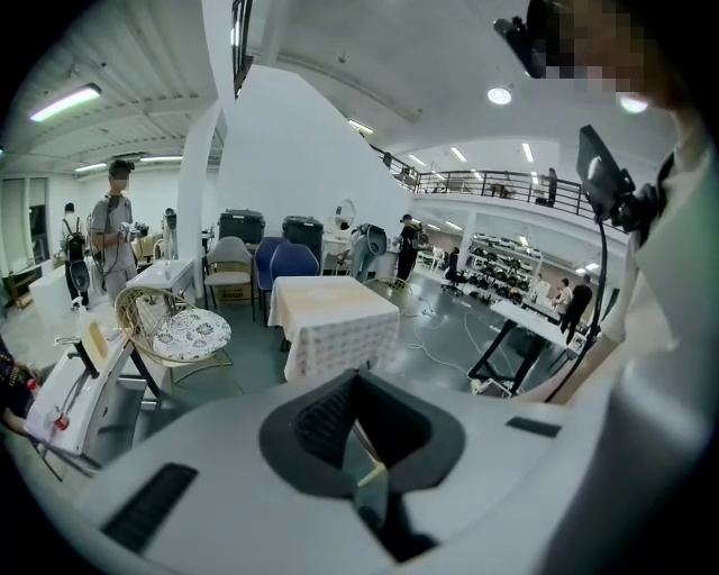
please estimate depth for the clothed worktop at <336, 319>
76.4 centimeters.
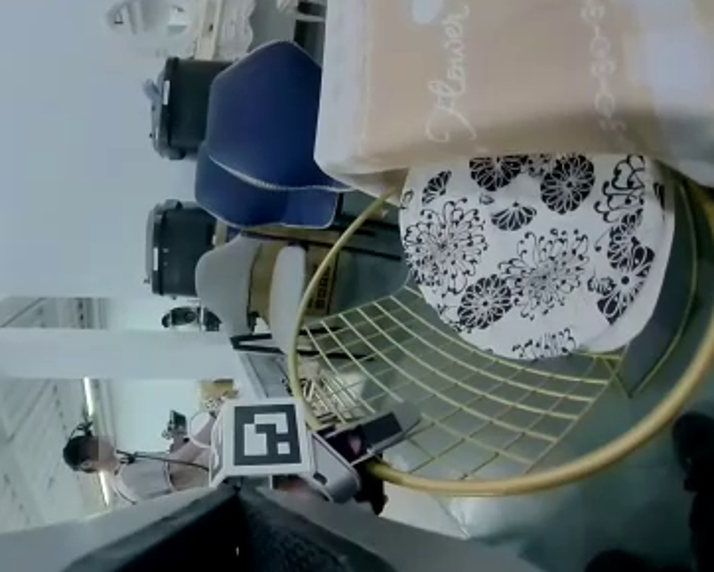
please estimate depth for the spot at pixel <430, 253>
51.3 centimeters.
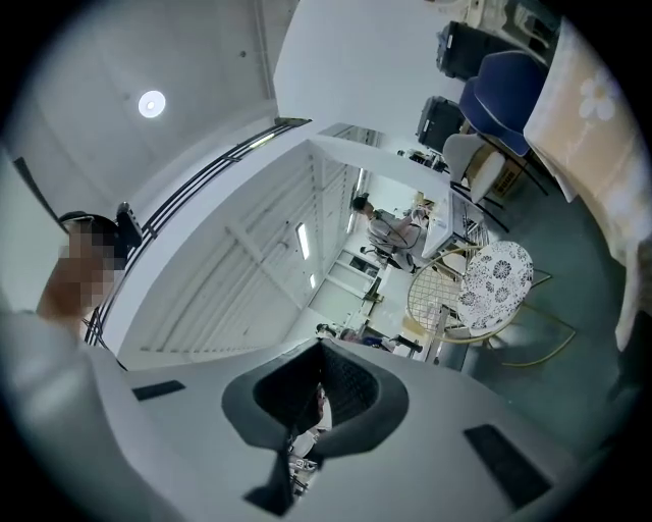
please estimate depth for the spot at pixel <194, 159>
223.4 centimeters.
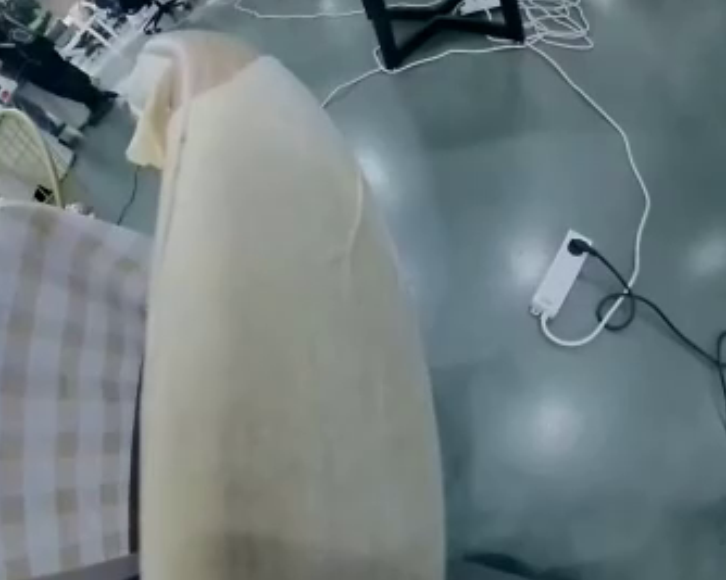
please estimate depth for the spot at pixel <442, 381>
64.7 centimeters.
